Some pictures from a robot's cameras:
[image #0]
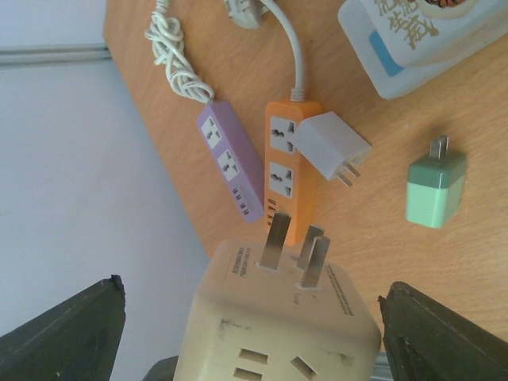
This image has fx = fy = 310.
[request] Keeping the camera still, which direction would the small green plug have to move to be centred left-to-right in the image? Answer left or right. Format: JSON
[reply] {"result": "left"}
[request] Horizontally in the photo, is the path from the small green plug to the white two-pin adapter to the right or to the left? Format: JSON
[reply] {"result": "left"}
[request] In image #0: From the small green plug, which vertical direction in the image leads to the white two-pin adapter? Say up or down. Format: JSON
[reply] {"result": "down"}
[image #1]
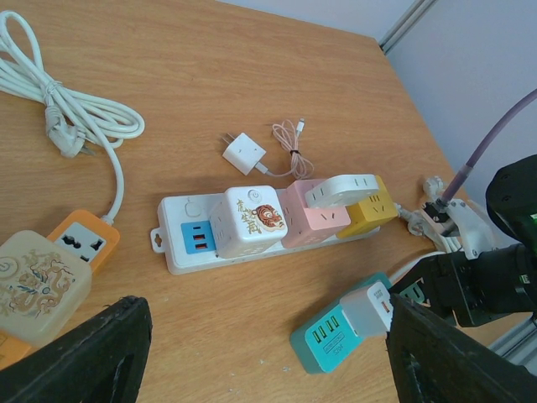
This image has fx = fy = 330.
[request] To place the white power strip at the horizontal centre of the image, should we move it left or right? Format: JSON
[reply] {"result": "right"}
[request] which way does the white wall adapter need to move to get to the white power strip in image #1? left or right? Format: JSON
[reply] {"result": "left"}
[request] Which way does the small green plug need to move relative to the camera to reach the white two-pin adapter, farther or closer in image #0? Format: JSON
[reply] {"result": "closer"}
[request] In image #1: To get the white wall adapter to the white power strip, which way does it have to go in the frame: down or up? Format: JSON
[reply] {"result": "up"}
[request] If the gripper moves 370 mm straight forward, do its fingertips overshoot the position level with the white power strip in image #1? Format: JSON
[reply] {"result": true}
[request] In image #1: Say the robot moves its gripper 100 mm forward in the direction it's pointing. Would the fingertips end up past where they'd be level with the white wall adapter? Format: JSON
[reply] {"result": false}
